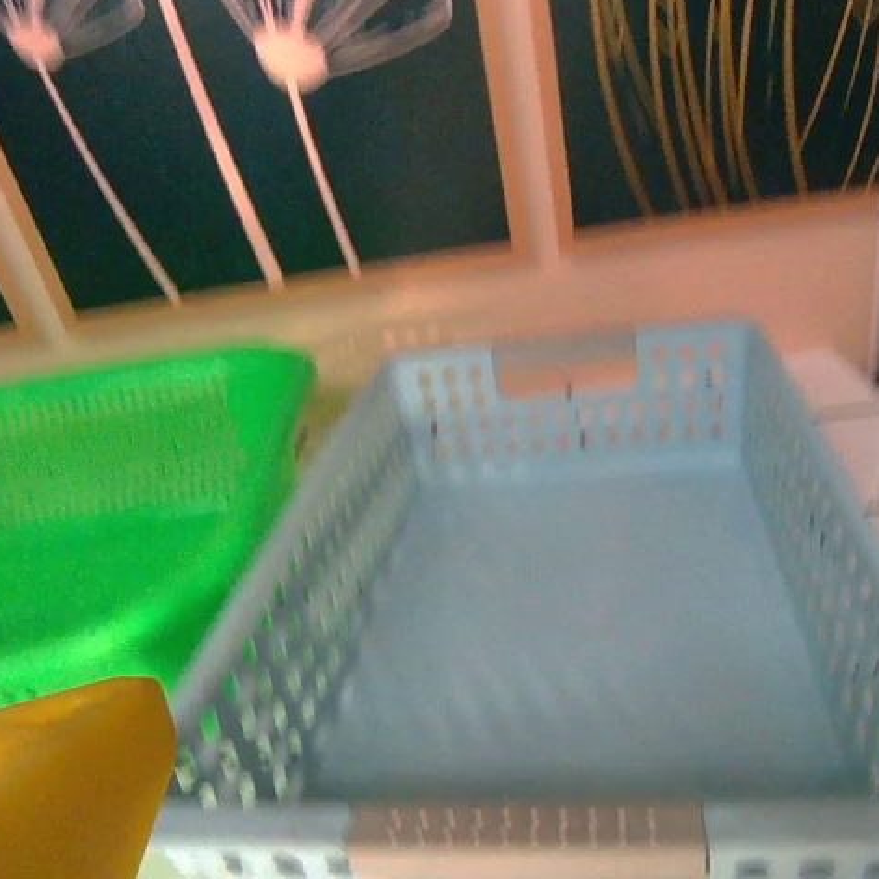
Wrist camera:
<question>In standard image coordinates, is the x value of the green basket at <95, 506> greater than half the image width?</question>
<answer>No.</answer>
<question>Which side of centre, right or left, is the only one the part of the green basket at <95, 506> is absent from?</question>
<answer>Right.</answer>
